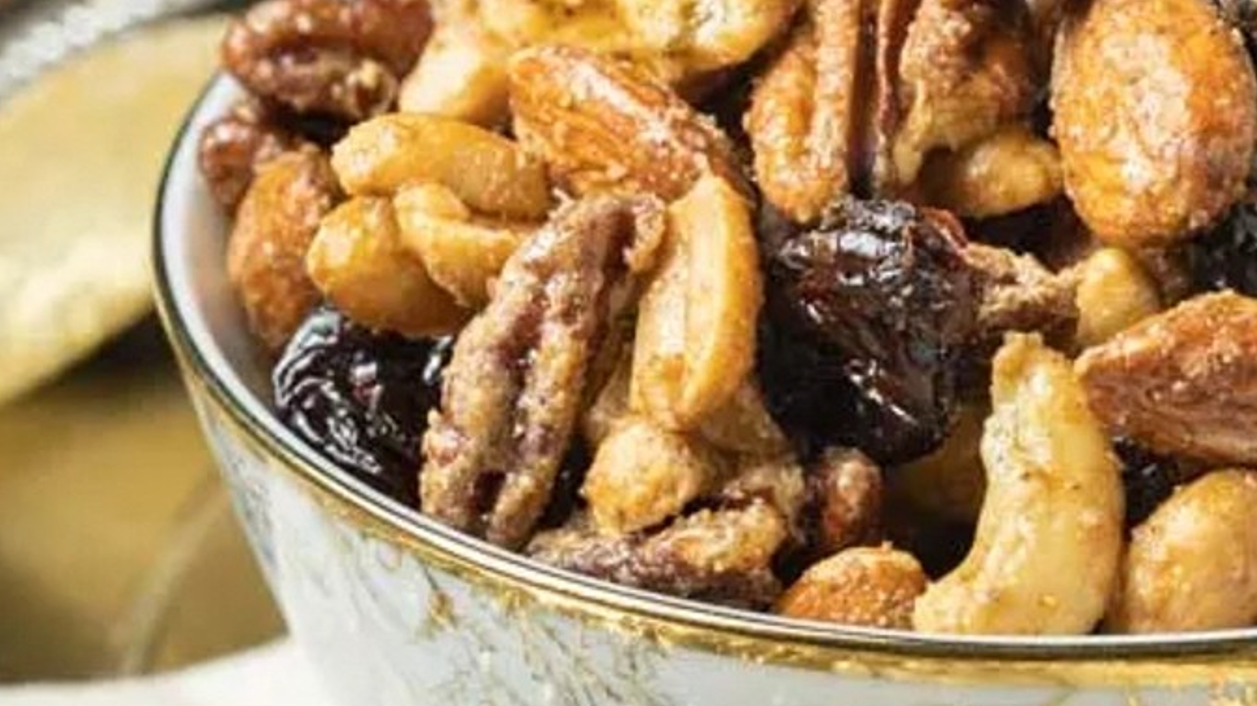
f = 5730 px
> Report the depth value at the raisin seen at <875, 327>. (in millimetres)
Approximately 369 mm.
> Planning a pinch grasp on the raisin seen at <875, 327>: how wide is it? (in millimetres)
It measures about 14 mm.
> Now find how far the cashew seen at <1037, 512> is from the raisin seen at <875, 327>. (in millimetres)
Just about 18 mm.
